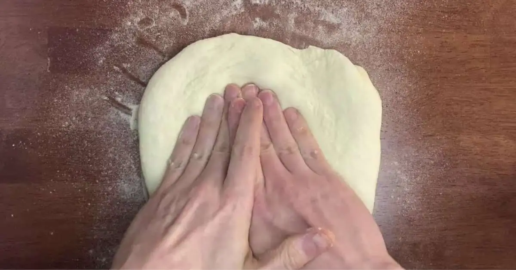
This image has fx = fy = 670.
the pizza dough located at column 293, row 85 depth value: 0.57 metres
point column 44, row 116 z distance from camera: 0.57 metres
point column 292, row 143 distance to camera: 0.57 metres
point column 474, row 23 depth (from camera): 0.58 metres
